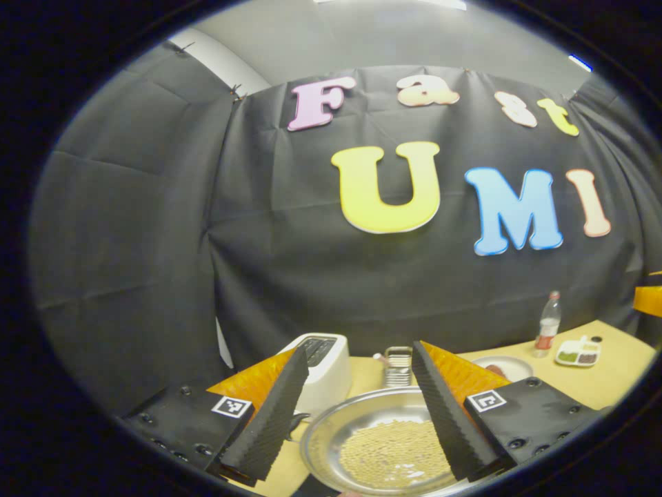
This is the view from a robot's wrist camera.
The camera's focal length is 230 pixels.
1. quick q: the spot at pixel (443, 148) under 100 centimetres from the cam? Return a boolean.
True
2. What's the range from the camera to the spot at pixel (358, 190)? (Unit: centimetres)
64.5 centimetres.
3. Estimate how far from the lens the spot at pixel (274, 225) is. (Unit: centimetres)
71.0 centimetres.
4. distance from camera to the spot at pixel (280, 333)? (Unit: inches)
28.3 inches.
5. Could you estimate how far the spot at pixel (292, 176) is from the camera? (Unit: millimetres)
721 millimetres.
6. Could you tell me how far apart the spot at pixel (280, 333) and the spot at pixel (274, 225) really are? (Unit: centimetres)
42.7 centimetres.
